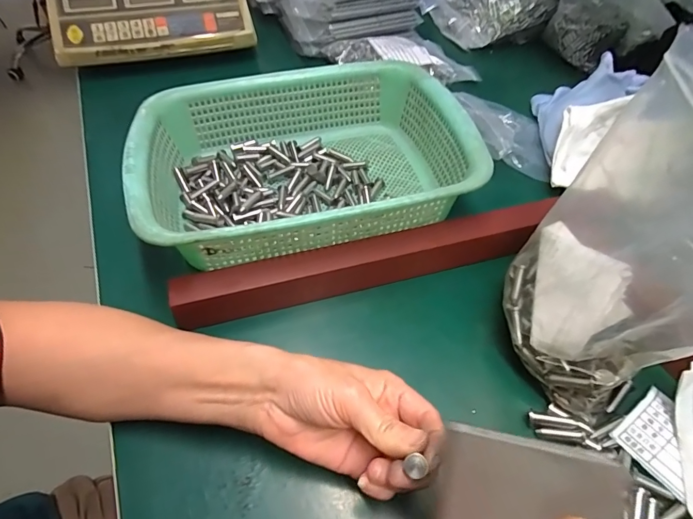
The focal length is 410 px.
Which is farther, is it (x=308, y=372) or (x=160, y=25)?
(x=160, y=25)

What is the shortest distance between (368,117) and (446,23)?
1.043 feet

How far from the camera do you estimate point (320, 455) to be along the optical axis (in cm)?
24.5

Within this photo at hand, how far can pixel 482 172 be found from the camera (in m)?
0.330

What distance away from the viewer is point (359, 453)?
0.250m

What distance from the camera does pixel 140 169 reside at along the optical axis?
33.8 centimetres

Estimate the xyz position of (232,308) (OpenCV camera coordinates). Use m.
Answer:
(-0.089, 0.038, 0.325)

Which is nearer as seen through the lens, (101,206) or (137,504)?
(137,504)

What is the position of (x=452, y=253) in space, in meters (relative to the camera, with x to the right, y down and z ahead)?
(0.091, -0.006, 0.358)

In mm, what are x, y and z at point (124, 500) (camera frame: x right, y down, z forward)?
(-134, 146, 251)

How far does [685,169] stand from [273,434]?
0.260 meters

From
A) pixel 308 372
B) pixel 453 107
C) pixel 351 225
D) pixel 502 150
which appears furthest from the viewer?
pixel 502 150

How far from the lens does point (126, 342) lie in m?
0.268

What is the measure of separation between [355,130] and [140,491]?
0.396m

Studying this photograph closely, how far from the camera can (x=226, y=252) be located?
32.8 centimetres

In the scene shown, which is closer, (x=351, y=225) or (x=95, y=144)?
(x=351, y=225)

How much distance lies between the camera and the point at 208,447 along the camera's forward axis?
275mm

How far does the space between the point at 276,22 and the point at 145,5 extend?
203 mm

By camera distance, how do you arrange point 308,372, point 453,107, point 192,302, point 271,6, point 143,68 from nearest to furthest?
point 308,372 < point 192,302 < point 453,107 < point 143,68 < point 271,6

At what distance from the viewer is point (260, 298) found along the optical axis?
32.5 cm

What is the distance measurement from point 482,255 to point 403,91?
203 mm

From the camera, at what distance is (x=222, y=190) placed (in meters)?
0.401

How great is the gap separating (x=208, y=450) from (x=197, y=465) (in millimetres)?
11
